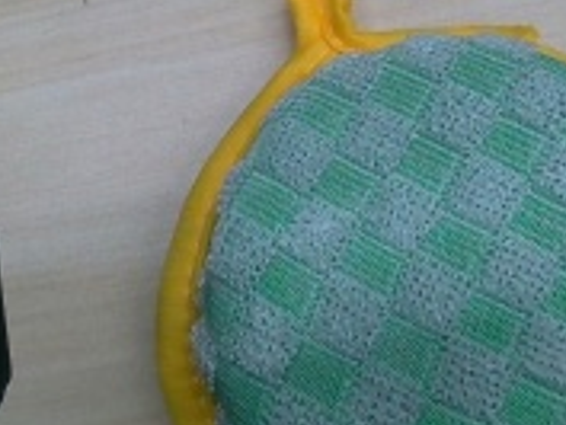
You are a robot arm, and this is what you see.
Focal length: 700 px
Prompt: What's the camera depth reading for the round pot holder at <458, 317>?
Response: 12.5 cm

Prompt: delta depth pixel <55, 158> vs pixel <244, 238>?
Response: 3.6 cm

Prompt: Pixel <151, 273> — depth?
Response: 15.8 cm

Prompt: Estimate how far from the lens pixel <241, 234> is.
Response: 13.0 cm

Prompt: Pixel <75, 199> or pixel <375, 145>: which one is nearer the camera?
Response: pixel <375, 145>

